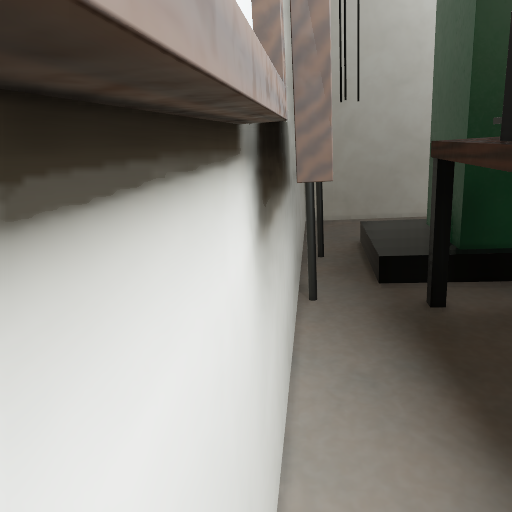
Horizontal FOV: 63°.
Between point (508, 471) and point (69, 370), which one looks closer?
point (69, 370)

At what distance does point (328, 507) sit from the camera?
107.3cm

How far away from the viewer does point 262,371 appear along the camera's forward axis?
2.873 ft

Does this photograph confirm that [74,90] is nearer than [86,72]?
No

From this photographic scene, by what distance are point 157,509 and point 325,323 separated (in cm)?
187.2

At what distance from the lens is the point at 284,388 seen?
139.6 centimetres

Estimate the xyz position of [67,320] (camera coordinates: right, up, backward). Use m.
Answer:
(-0.091, -0.031, -0.201)

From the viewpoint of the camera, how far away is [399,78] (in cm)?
417.0

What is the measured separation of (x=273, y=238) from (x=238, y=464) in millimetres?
675

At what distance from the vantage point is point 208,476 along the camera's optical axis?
0.44 meters

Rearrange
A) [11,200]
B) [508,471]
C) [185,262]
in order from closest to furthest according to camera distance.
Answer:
[11,200] < [185,262] < [508,471]

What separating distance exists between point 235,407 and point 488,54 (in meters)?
2.52

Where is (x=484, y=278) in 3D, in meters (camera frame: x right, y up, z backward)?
(1.388, -0.137, -2.526)

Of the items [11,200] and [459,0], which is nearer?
[11,200]

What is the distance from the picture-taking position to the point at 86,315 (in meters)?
0.22

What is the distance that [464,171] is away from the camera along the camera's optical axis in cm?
247.1

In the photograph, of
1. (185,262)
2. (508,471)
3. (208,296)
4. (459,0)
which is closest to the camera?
(185,262)

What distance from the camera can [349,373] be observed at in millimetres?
1664

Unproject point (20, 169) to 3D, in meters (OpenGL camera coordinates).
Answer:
(-0.097, 0.036, -0.172)

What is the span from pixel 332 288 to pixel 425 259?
1.936 ft

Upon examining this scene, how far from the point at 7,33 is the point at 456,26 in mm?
3078

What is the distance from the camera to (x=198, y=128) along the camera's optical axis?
0.44 m

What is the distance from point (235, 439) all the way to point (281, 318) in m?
0.78
